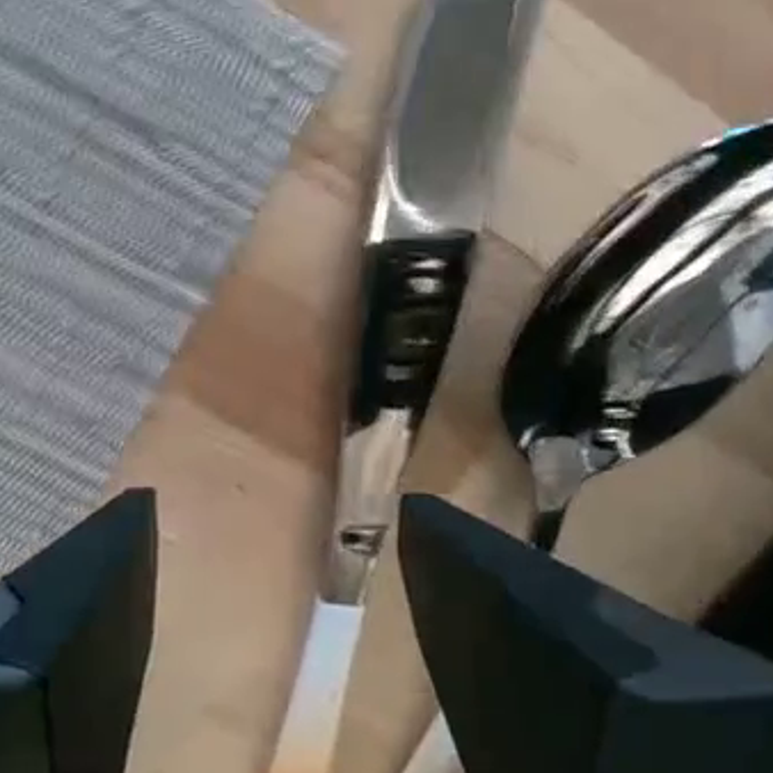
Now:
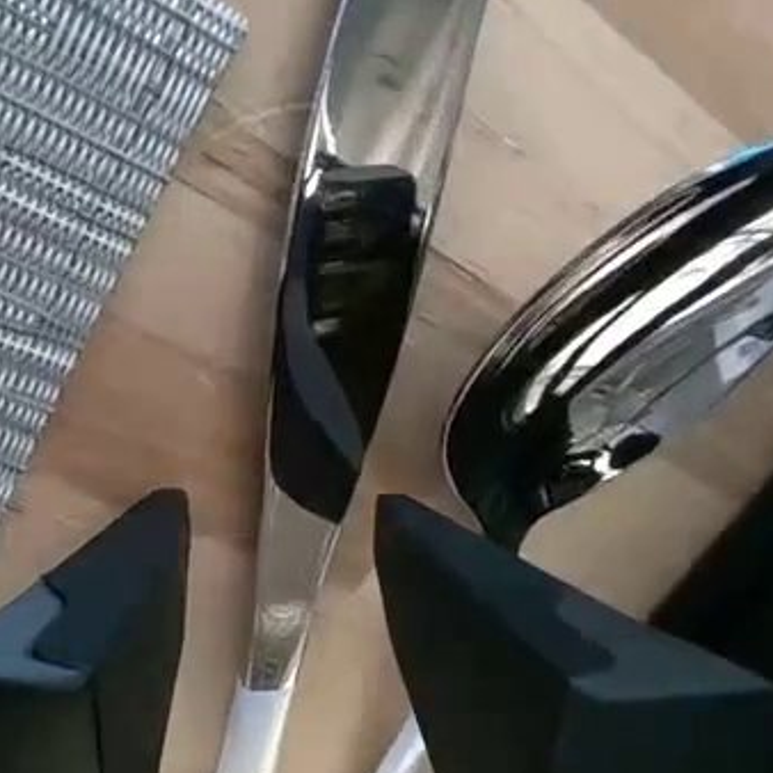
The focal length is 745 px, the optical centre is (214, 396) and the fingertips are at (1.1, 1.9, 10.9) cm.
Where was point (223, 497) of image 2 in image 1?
[312, 427]
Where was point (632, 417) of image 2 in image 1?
[662, 372]
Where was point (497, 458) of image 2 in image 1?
[545, 404]
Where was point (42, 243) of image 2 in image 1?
[187, 203]
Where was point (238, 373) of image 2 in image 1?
[332, 323]
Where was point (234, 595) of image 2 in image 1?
[317, 513]
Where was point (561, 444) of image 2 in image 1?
[601, 394]
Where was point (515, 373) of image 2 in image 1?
[550, 327]
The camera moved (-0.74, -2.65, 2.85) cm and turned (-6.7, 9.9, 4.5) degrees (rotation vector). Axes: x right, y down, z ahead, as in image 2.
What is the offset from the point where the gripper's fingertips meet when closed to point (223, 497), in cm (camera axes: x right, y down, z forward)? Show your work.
Same point in image 1: (312, 427)
Lens distortion: small
Corrected for the turn = (312, 427) rotated by (6.7, -9.9, -4.5) degrees = (181, 337)
Disparity in y = 337 - 497 = -160 px
Pixels from centre = 337 - 396 = -59 px
Depth = (focal length * move down - pixels from centre * move ahead) / disparity = (745 * (-2.65) - (-59) * 2.85) / (-160) = (-1974.25 - (-168.15)) / (-160) = -1806.1 / (-160) = 11.3 cm
Right of the camera = (x - centre x) * depth / focal length = (223 - 214) * 11.3 / 745 = 0.1 cm
Down from the camera = (y - centre y) * depth / focal length = (497 - 396) * 11.3 / 745 = 1.5 cm
From the fingertips = (right, down, depth) - fingertips = (0.1, 1.5, 11.3) - (1.1, 1.9, 10.9) = (-1.0, -0.4, 0.4) cm
Is that point where the fingertips would close? yes
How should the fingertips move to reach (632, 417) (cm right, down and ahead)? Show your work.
Same point in image 1: (662, 372)
Lens distortion: small
Corrected for the turn = (662, 372) rotated by (6.7, -9.9, -4.5) degrees = (500, 262)
Disparity in y = 262 - 417 = -155 px
Pixels from centre = 262 - 396 = -134 px
Depth = (focal length * move down - pixels from centre * move ahead) / disparity = (745 * (-2.65) - (-134) * 2.85) / (-155) = (-1974.25 - (-381.9)) / (-155) = -1592.35 / (-155) = 10.3 cm
Right of the camera = (x - centre x) * depth / focal length = (632 - 214) * 10.3 / 745 = 5.8 cm
Down from the camera = (y - centre y) * depth / focal length = (417 - 396) * 10.3 / 745 = 0.3 cm
From the fingertips = (right, down, depth) - fingertips = (5.8, 0.3, 10.3) - (1.1, 1.9, 10.9) = (4.7, -1.6, -0.6) cm
Is that point where the fingertips would close? maybe
